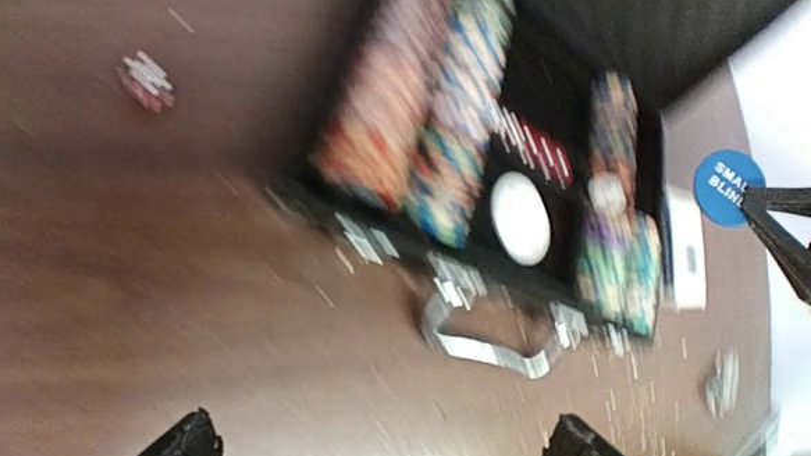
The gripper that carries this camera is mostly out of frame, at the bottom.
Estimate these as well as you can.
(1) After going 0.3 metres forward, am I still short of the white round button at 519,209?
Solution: no
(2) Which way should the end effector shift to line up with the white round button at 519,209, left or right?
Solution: Right, judging by the image.
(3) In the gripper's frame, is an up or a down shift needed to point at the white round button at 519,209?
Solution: Shift down.
